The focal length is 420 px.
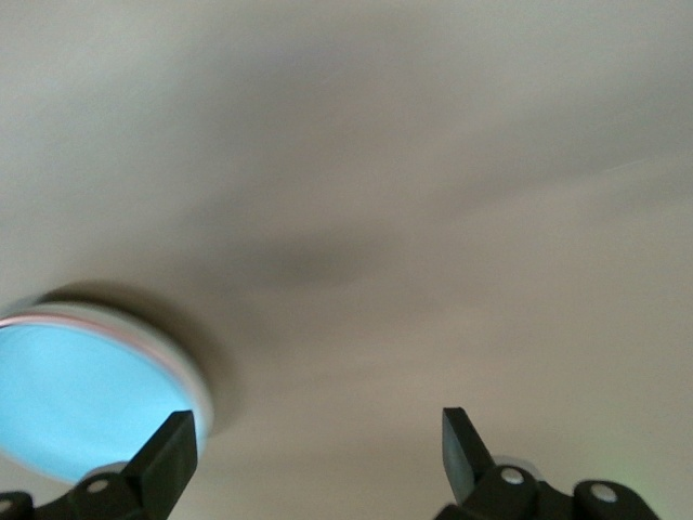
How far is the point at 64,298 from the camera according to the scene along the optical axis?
33.9 cm

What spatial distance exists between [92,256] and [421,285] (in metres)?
0.247

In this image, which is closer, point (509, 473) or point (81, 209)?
point (509, 473)

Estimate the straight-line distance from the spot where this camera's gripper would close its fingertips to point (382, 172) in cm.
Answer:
15.3

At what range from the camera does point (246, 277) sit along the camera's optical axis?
314 mm

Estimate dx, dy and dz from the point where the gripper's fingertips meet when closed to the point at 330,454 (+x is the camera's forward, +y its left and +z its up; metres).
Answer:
(0.258, 0.008, -0.135)

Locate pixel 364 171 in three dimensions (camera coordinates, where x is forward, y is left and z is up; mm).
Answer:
(260, -9, 56)

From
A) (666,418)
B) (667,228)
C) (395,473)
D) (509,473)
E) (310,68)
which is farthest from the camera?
(395,473)

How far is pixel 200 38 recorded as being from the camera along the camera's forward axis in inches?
9.00

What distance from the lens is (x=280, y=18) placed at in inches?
8.65

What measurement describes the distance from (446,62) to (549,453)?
1.165 ft

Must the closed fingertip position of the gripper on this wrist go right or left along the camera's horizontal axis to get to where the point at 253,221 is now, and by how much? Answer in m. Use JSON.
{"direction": "left", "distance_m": 0.055}

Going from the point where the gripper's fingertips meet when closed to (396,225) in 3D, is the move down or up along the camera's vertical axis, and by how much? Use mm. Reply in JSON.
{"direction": "up", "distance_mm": 83}

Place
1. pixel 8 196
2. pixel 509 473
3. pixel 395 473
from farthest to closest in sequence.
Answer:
pixel 395 473
pixel 8 196
pixel 509 473

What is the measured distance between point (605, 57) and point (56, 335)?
16.09 inches

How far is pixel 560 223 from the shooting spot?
0.869 feet

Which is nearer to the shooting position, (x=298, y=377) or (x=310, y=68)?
(x=310, y=68)

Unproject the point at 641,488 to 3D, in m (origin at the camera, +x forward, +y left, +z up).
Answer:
(0.400, -0.282, -0.218)

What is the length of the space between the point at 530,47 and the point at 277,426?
14.60 inches

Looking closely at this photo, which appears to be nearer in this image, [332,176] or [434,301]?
[332,176]

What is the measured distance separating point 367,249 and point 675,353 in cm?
24.4

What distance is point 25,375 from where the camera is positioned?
0.340 m

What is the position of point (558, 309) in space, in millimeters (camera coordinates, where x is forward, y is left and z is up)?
(300, -151, -34)

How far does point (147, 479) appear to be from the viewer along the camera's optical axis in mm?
114

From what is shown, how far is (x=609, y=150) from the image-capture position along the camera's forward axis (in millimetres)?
237

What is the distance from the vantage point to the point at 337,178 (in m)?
0.264

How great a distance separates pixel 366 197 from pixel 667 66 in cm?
17.2
